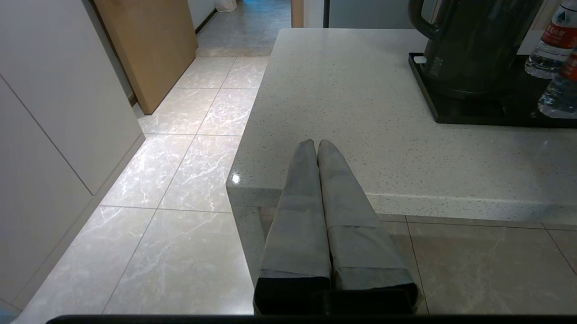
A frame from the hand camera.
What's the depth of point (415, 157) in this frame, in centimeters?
Approximately 40.2 cm.

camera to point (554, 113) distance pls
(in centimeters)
Point (554, 113) sits about 45.1 cm away.

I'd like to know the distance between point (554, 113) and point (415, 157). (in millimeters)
Roughly 256 mm in a straight line.

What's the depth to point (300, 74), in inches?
Close to 23.3 in.

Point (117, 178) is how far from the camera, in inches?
Approximately 56.6 in.

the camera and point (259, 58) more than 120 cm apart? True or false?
True.

